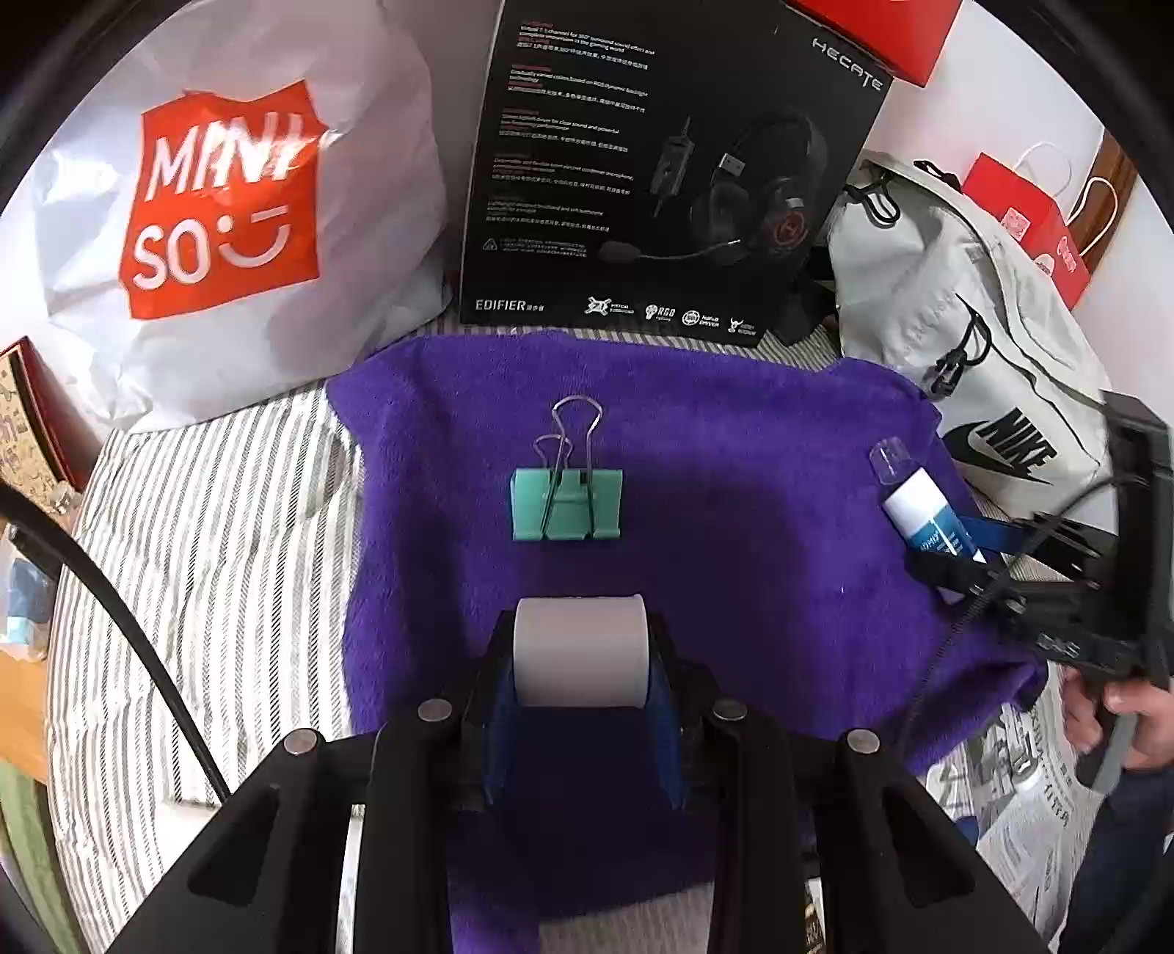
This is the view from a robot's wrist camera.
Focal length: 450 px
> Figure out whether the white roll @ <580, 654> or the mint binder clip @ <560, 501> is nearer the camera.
the white roll
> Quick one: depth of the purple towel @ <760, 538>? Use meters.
0.194 meters
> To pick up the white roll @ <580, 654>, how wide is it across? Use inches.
1.2 inches
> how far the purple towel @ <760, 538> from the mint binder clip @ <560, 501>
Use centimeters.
9.5 centimeters
